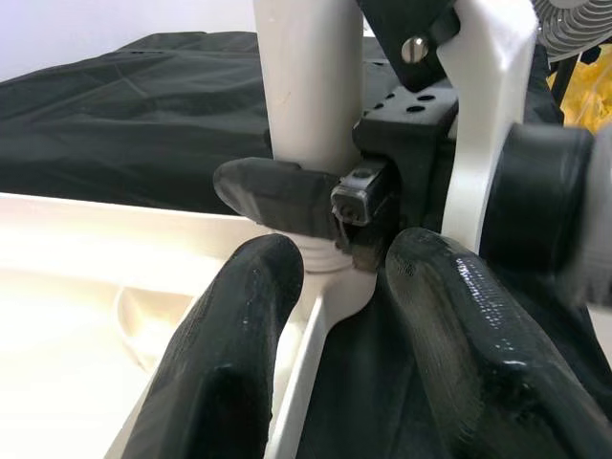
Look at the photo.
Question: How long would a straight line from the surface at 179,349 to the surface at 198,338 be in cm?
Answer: 0.4cm

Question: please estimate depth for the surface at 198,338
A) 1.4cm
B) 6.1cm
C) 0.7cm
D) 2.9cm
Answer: B

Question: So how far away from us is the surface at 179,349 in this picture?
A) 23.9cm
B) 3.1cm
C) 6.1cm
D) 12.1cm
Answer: C

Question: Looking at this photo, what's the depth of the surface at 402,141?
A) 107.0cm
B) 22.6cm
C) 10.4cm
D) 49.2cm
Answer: C

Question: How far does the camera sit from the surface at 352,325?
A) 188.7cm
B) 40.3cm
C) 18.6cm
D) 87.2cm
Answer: C

